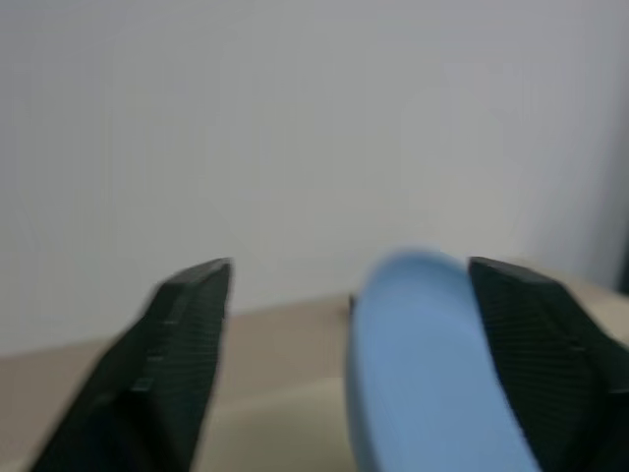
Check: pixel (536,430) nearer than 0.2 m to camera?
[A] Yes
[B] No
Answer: [A] Yes
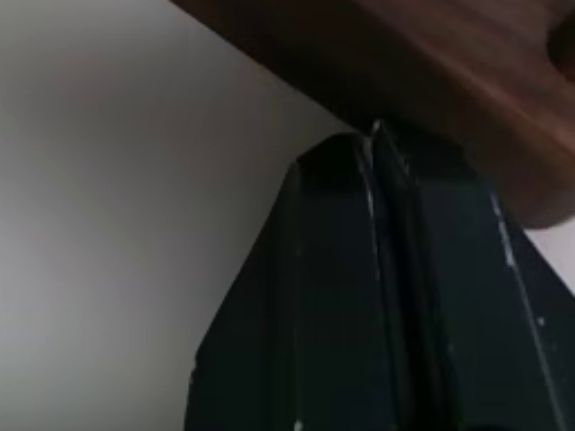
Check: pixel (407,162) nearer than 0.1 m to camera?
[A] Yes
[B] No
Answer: [A] Yes
